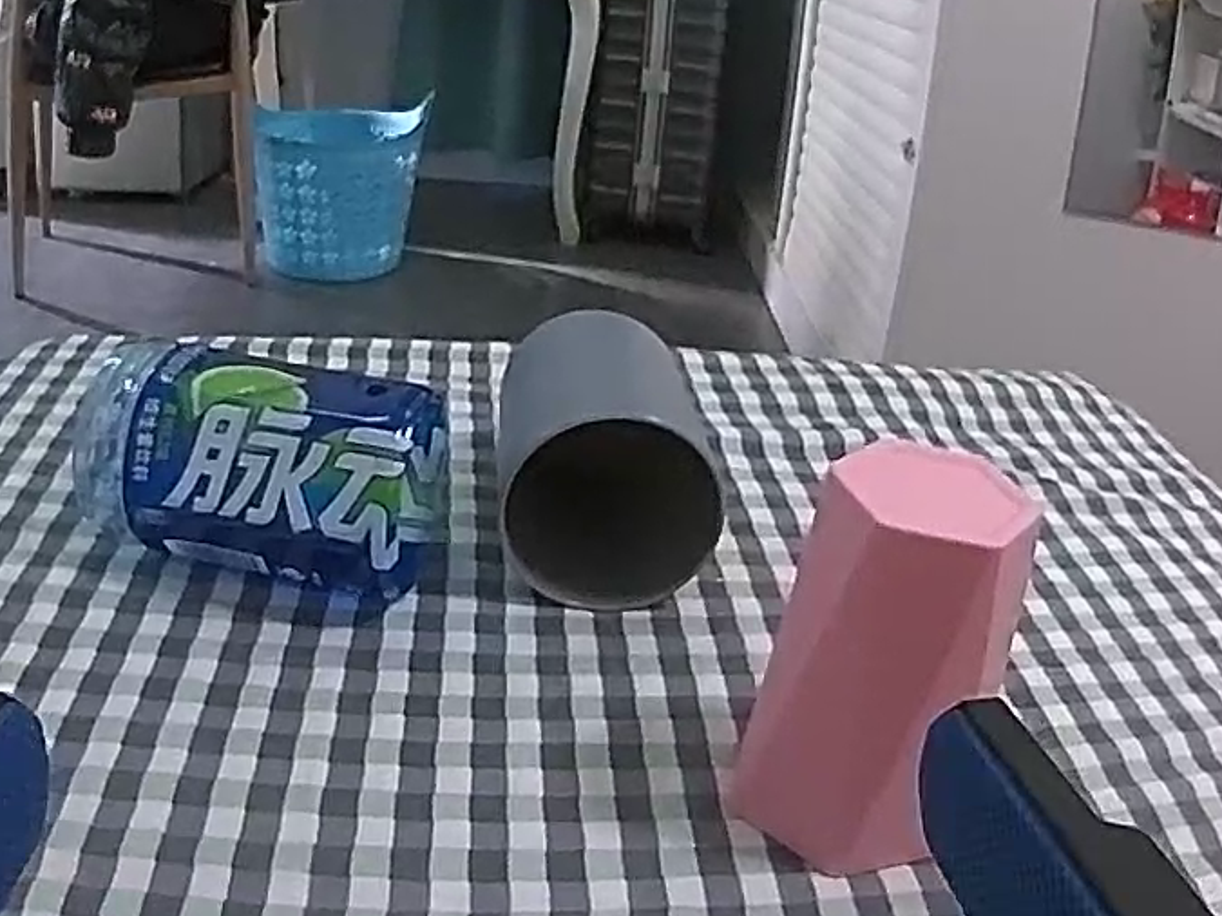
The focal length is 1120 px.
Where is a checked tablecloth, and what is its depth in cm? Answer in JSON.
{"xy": [451, 895], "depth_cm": 24.3}
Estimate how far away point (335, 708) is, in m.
0.303
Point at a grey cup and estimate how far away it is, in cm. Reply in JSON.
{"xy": [605, 464], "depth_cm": 41.5}
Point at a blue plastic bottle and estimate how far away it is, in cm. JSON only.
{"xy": [270, 487], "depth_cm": 32.6}
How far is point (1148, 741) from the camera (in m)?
0.292
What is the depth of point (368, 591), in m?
0.342
